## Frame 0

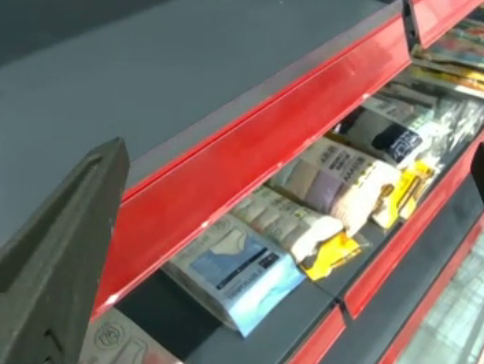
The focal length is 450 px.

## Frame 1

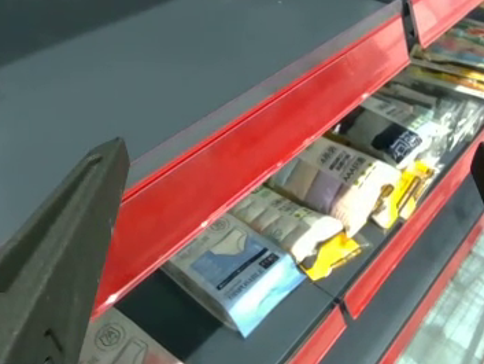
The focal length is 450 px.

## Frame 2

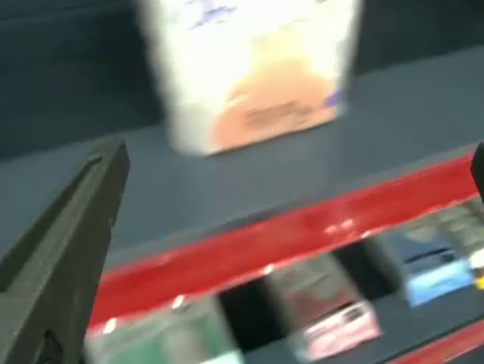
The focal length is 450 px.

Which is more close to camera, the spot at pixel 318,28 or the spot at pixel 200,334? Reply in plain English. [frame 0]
The spot at pixel 318,28, I think.
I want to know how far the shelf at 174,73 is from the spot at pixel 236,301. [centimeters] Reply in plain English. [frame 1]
Somewhere around 39.1 cm.
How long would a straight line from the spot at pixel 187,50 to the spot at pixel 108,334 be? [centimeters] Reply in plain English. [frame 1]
My estimate is 41.7 cm.
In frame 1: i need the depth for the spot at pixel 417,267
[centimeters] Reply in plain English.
About 110.9 cm.
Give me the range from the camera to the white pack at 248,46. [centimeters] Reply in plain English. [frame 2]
Somewhere near 32.2 cm.
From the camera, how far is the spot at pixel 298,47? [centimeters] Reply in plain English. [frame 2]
I'd say 33.6 cm.
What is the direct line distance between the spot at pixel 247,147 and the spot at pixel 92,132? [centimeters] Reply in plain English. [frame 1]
Best guess: 8.3 cm.
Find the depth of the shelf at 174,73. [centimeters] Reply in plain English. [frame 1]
The depth is 27.7 cm.
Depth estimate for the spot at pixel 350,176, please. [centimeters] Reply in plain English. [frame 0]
About 71.3 cm.
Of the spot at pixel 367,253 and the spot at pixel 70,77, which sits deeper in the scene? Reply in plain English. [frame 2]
The spot at pixel 367,253, by depth.
